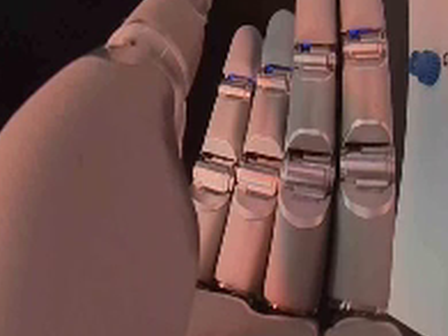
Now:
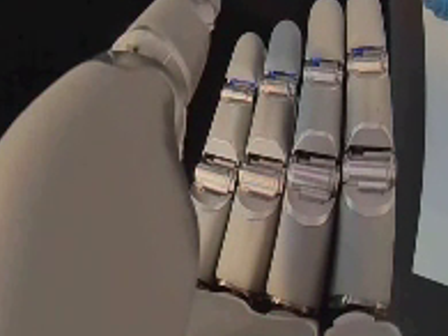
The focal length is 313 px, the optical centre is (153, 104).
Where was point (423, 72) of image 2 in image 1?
[404, 129]
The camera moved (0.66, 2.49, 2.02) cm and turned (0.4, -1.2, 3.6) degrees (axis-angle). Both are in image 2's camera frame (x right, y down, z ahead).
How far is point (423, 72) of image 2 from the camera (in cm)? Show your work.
Match in image 1: (404, 129)
Lens distortion: too large to triangulate
Depth ~ 19.0 cm
